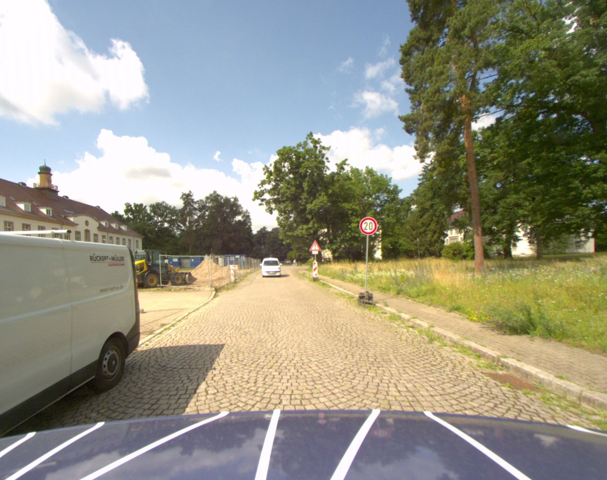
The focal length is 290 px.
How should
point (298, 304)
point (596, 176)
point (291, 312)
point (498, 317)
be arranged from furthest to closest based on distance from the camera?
point (596, 176), point (298, 304), point (291, 312), point (498, 317)

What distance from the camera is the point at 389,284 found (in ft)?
44.9

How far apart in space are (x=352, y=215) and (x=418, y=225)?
1385 inches

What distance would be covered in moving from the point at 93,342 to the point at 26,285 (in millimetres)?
1118

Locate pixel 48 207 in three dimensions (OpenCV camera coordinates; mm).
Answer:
(-44163, -5594, 47655)

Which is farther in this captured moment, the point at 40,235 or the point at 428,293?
the point at 40,235

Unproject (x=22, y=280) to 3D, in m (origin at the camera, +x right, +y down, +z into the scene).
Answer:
(-2.51, 0.35, 2.38)

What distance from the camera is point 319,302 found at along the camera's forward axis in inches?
477

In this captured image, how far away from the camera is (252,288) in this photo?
1761cm

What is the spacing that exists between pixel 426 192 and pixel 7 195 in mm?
75733

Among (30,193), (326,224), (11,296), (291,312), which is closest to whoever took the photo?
(11,296)

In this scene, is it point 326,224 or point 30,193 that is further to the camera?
point 30,193

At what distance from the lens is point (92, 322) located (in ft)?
10.5

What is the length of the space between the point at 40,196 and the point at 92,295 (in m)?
68.2

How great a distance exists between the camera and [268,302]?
38.0 ft

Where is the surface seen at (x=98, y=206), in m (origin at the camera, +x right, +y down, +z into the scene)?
(-53.77, -8.69, 73.19)

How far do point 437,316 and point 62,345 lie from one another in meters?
8.64

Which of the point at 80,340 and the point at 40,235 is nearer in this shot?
the point at 80,340

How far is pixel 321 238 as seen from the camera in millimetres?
40149

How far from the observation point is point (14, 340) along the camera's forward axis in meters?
2.19

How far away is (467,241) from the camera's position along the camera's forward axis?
51.3 m

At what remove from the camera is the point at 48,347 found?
99.1 inches

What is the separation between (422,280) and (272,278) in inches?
671
